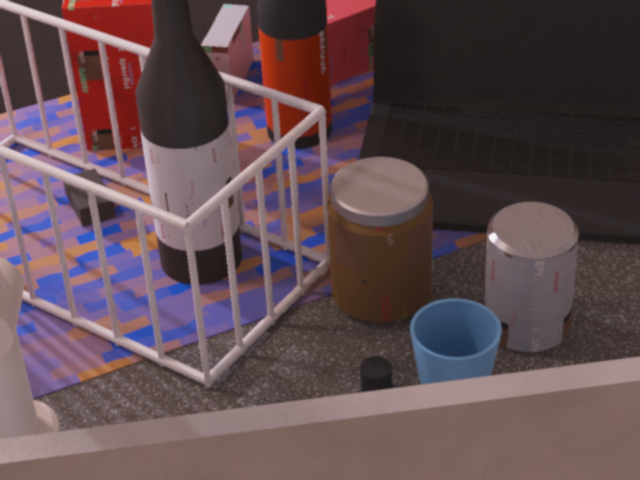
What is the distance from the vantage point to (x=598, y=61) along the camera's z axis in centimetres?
142.4

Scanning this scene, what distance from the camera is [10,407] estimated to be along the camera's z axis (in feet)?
3.471

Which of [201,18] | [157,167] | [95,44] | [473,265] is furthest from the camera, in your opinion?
[201,18]

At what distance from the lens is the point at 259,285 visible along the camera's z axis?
50.04 inches

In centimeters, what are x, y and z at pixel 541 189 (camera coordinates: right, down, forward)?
(21.2, -4.8, 134.5)

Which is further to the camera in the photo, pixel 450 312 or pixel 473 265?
pixel 473 265

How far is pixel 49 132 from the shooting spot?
1481 millimetres

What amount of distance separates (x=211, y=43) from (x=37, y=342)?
41.0cm

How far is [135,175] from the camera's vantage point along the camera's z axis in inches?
55.63

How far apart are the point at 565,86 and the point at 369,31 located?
8.83 inches

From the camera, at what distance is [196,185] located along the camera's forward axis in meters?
1.207

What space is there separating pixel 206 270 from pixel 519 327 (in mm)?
289

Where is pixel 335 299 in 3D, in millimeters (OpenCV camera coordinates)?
(14, 52, 1236)

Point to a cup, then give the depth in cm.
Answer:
(454, 339), 114.7 cm

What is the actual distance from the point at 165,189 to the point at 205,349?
0.155 meters

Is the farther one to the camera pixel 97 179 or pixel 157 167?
pixel 97 179

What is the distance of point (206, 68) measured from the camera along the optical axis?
1.165 m

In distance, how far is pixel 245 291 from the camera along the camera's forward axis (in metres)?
1.265

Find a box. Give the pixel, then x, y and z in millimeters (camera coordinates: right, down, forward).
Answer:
(121, 65), at (-196, -172, 1388)
